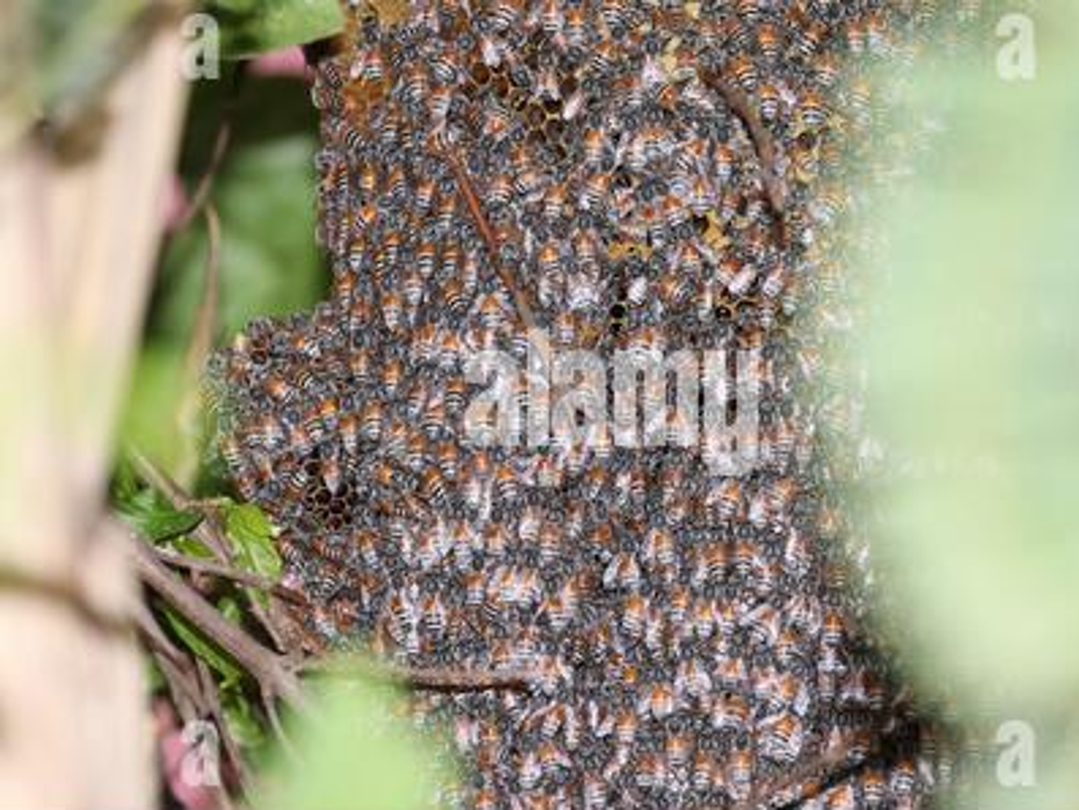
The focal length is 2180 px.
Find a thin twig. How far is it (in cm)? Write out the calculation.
Location: (199, 338)
Edges: (183, 474), (216, 210)
Size in the image = sqrt((216 - 183)**2 + (474 - 210)**2) = 266 px
Physical size ~ 5.0 cm
Distance = focal length * physical size / size in the image = 2180 * 5.0 / 266 = 41.0 cm
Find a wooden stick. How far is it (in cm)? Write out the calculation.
Location: (487, 232)
Edges: (438, 142), (531, 332)
Size in the image = sqrt((531 - 438)**2 + (332 - 142)**2) = 212 px
Physical size ~ 3.8 cm
Distance = focal length * physical size / size in the image = 2180 * 3.8 / 212 = 39.1 cm
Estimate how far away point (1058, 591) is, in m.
0.177
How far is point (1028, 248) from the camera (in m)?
0.178
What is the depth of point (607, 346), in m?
0.380
